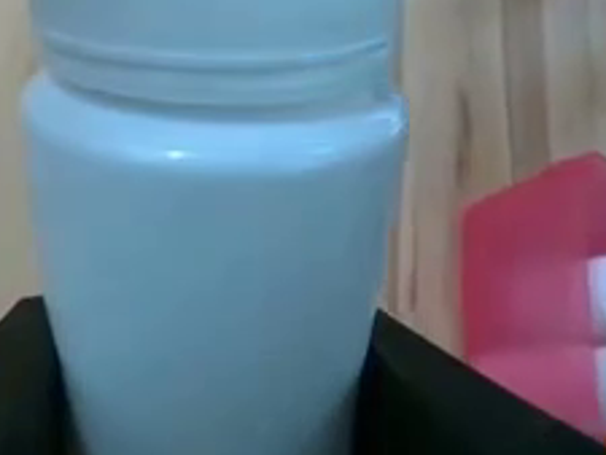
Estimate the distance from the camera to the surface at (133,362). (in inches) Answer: 3.3
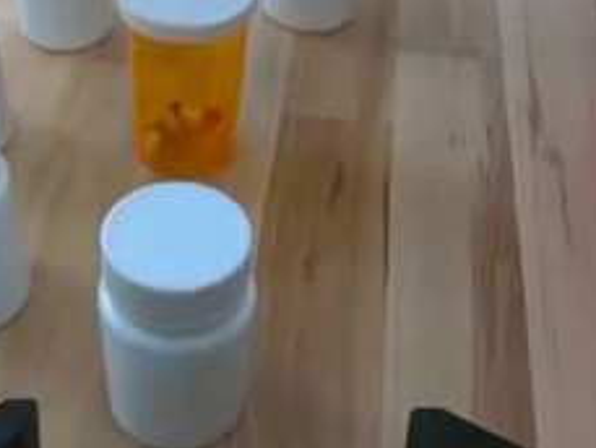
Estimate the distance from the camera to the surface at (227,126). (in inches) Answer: 12.0
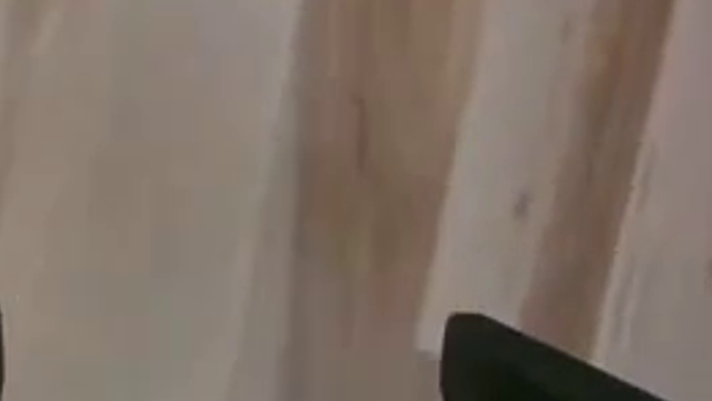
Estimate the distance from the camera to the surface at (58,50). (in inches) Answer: 8.2
